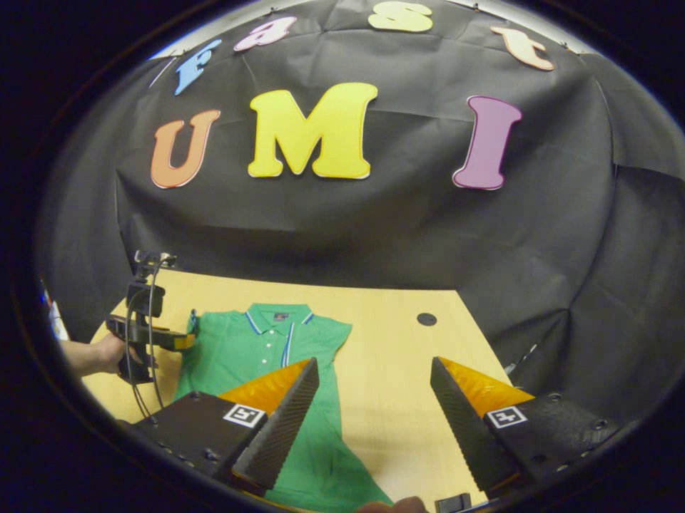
Question: Is point (285, 234) or point (448, 202) the nearer one?
Answer: point (448, 202)

Question: Report the depth value at point (511, 112). Report lengths in cm. No need to be exact. Don't use digits.
Answer: thirty-six centimetres

Question: So how far away from us is point (410, 307) in this picture? Report lengths in cm. No need to be exact. Don't use digits.
Answer: sixty centimetres

